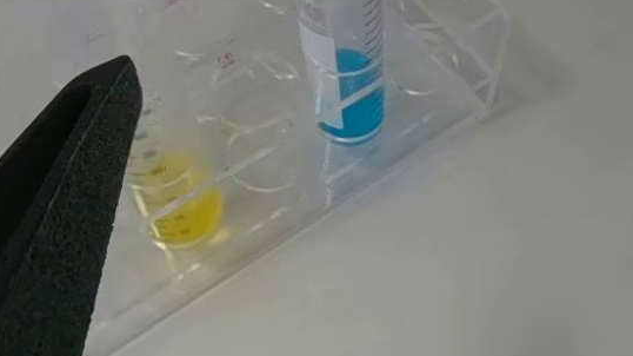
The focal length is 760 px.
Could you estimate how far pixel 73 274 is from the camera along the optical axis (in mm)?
95

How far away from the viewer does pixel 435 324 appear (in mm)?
296

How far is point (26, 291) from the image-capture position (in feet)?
0.273

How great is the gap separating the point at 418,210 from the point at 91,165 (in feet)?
0.755

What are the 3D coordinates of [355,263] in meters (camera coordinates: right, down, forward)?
(0.017, 0.034, 0.309)

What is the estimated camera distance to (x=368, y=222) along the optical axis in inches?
12.53

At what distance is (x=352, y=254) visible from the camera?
1.021 ft

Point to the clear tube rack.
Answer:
(461, 38)

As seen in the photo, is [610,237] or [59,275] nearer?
[59,275]

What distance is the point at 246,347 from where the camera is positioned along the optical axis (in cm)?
29.5

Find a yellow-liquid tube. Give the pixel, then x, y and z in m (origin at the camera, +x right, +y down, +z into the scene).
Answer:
(185, 216), at (-0.046, 0.013, 0.281)

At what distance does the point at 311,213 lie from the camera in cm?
32.0

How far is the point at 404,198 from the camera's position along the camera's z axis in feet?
1.058

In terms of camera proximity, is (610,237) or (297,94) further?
(297,94)

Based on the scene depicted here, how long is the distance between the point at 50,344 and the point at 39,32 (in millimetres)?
316

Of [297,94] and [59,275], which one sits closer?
[59,275]

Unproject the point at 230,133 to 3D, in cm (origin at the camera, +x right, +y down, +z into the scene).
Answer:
(-3.7, -2.0, 34.1)

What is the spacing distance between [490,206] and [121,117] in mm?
230

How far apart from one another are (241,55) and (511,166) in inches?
5.32
